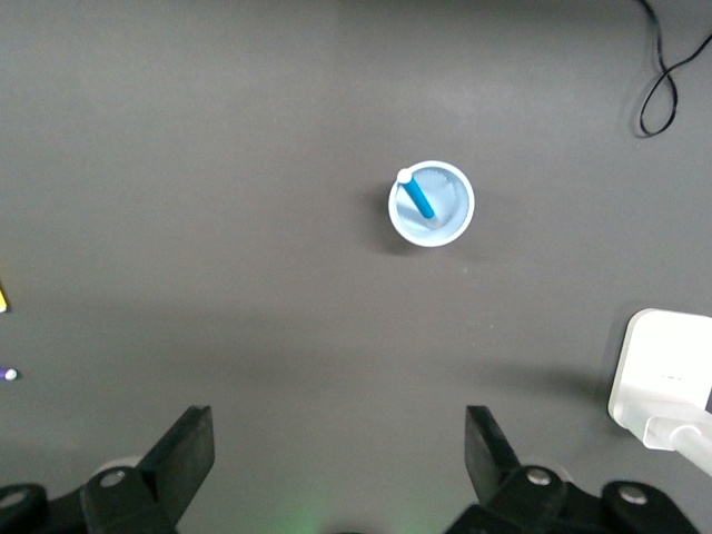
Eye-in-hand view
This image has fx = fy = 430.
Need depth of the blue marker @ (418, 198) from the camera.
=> about 472 millimeters
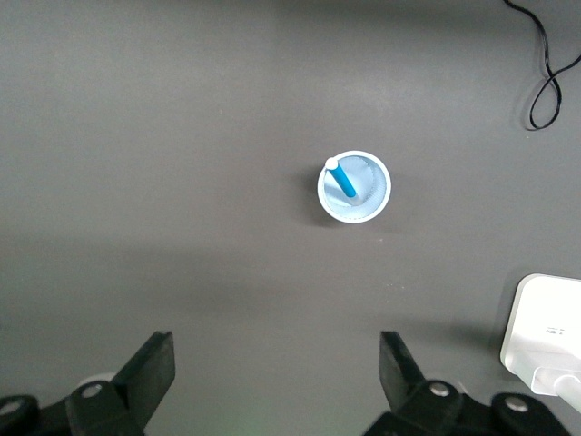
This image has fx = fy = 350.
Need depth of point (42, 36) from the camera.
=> about 512 millimeters
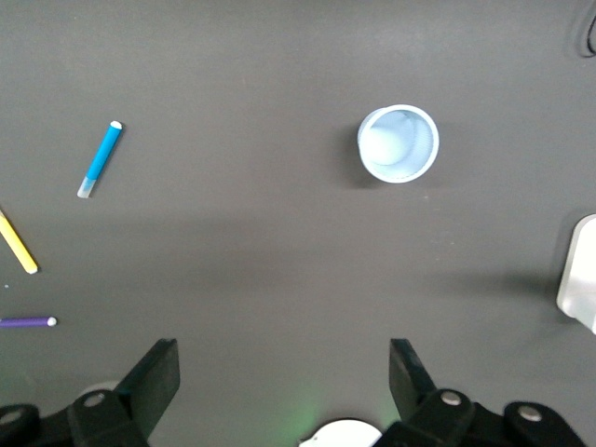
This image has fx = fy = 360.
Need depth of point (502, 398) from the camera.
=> about 635 millimeters
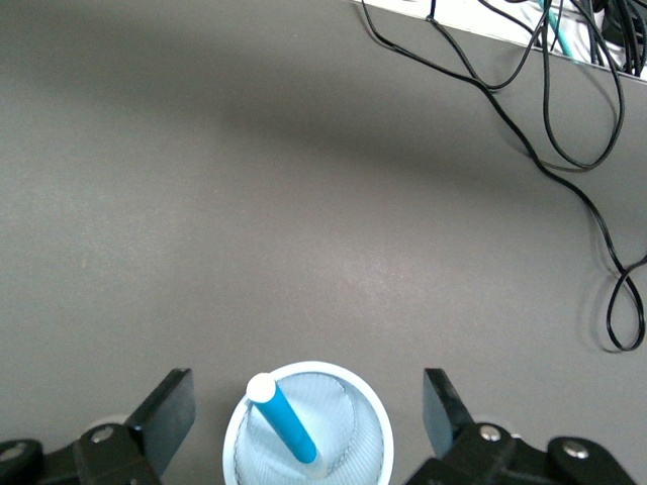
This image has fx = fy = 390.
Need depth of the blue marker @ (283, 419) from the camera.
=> about 211 millimeters
